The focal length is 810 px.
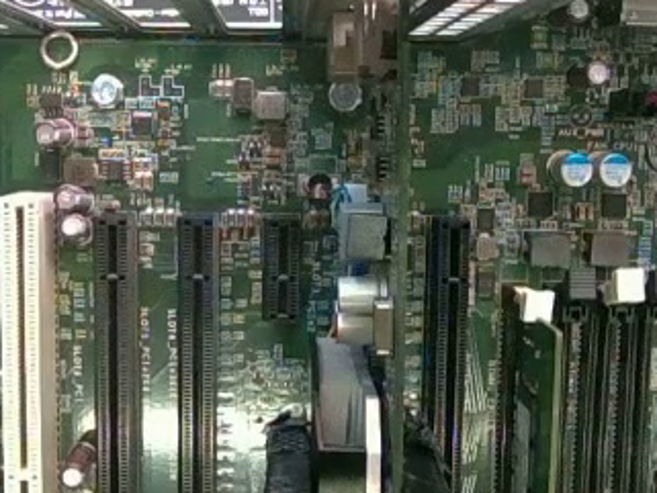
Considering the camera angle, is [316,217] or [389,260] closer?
[389,260]

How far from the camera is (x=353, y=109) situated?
19.7 centimetres

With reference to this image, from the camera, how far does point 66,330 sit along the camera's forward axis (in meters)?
0.200

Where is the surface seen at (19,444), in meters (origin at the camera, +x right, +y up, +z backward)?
(-0.074, -0.048, -0.194)

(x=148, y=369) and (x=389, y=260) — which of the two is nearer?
(x=389, y=260)

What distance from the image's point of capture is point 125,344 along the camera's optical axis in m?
0.201

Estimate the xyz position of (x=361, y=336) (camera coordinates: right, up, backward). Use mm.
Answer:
(6, -16, -151)

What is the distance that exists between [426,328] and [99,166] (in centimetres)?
9.1

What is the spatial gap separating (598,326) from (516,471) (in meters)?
0.041

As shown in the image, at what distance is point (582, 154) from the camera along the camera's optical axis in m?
0.196

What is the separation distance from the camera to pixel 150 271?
20.0cm

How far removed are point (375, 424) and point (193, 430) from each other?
0.269 feet

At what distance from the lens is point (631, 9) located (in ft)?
0.600

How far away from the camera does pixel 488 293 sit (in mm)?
206

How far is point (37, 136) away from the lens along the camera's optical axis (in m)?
0.189

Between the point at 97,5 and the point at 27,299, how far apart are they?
0.246 ft

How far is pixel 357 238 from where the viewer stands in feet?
0.497

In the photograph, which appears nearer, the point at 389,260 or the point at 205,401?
the point at 389,260

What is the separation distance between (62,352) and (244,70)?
84mm

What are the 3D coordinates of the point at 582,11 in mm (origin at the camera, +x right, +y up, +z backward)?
(59, 55, -187)
